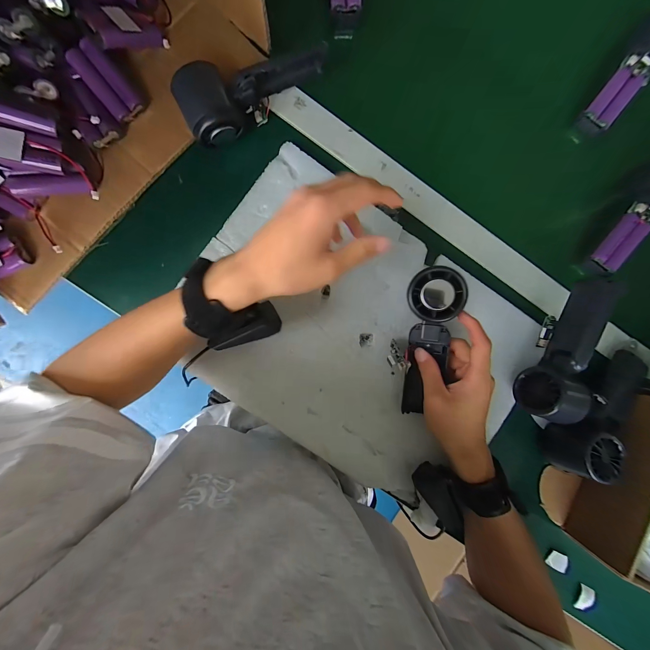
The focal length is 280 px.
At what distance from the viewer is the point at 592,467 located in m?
0.295

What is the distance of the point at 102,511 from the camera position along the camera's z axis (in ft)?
0.561

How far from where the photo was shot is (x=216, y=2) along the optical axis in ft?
1.040

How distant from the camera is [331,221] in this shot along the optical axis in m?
0.202

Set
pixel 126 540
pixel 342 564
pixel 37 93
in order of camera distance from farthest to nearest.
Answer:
1. pixel 37 93
2. pixel 342 564
3. pixel 126 540

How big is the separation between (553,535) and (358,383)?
33.0 cm

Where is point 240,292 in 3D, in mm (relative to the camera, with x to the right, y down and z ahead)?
(-66, -25, 217)

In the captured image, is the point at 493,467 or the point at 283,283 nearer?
the point at 283,283

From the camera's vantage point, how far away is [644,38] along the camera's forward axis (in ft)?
1.093

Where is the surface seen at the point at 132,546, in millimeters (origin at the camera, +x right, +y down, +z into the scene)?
(-116, 134, 168)

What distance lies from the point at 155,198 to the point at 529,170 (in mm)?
465

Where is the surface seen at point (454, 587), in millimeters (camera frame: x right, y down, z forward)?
(146, 296, 314)

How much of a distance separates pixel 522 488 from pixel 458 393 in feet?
0.727

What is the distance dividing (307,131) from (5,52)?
290 millimetres

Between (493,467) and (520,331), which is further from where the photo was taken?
(520,331)

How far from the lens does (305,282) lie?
0.219 meters

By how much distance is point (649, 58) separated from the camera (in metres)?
0.333

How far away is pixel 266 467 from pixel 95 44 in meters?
0.461

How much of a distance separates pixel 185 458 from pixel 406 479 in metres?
0.247

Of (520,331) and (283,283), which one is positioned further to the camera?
(520,331)

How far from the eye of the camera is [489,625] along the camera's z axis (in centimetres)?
26.3

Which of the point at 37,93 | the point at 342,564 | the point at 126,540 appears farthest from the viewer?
the point at 37,93

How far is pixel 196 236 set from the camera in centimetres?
31.9
